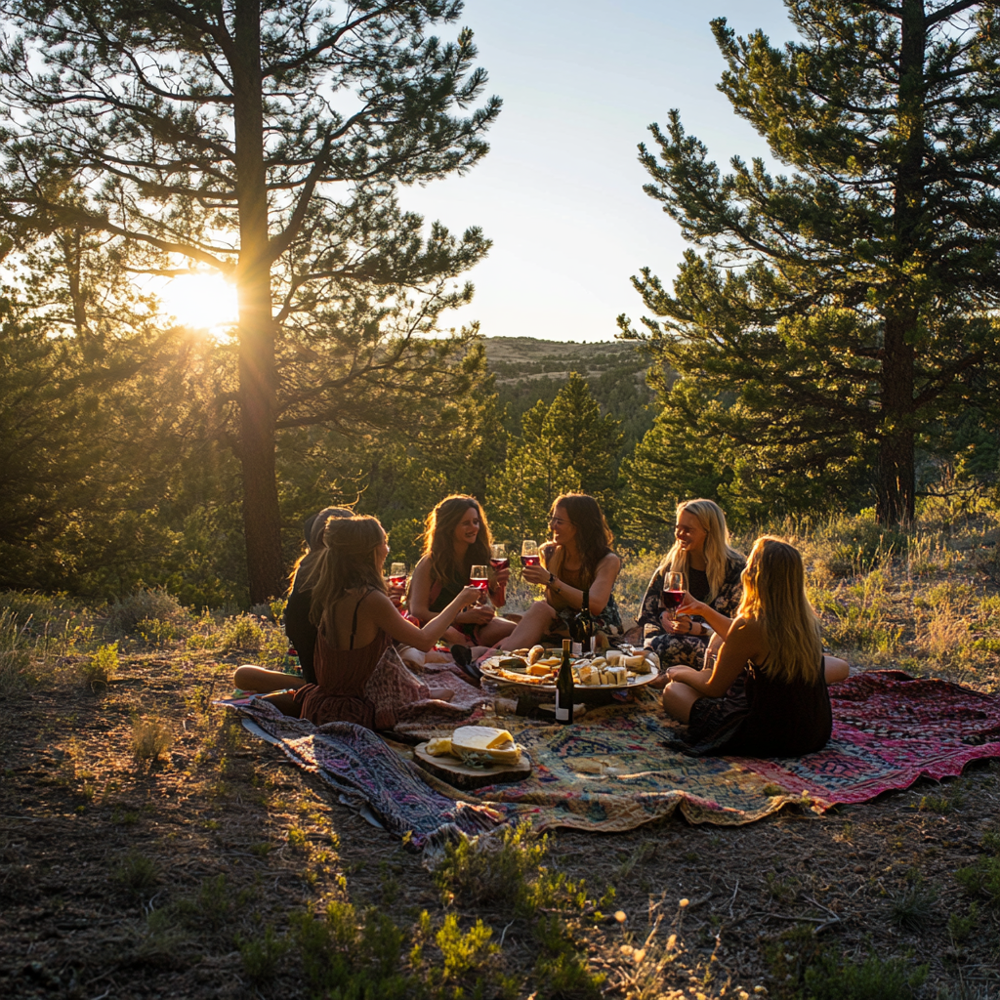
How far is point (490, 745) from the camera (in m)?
3.85
